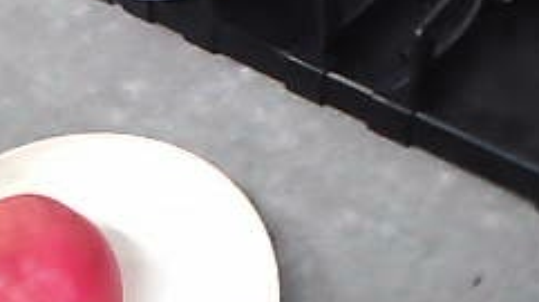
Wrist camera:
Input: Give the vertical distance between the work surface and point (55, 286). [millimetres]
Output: 56 mm
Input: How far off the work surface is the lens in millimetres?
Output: 409 mm
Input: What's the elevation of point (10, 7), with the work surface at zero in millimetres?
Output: 0 mm
